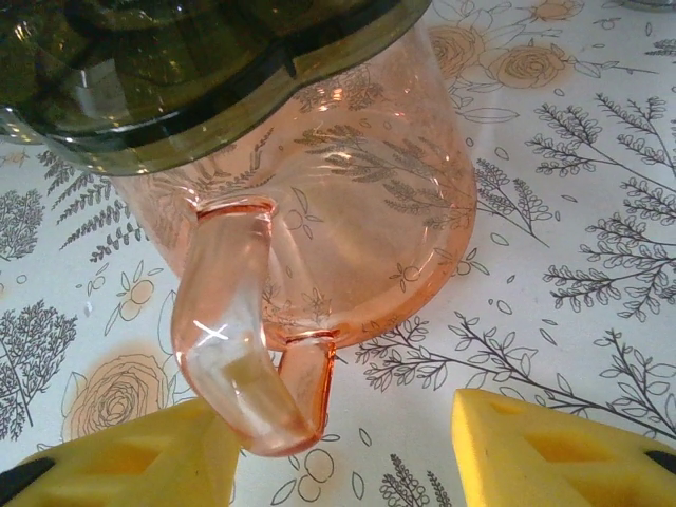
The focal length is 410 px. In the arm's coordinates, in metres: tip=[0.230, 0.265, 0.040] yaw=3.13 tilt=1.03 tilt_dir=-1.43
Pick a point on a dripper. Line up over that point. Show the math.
Dripper: pixel (211, 74)
Where the gripper would land: (346, 410)
Gap right in the image ≈ 0.000 m
Gap up in the image ≈ 0.029 m
Image right, in the arm's axes = (cos(yaw), sin(yaw)) = (cos(3.13), sin(3.13)) = (-1.000, 0.012)
Image up, in the arm's axes = (-sin(yaw), cos(yaw)) = (-0.012, -1.000)
Move = gap right · image right + gap up · image up = 0.000 · (-1.000, 0.012) + 0.029 · (-0.012, -1.000) = (0.000, -0.029) m
Target = tip + move = (0.230, 0.265) + (0.000, -0.029) = (0.230, 0.236) m
Length of the move = √(0.000² + (-0.029)²) = 0.029 m
Lined up before moving (within 0.02 m)? 0.029 ≥ 0.02, so no
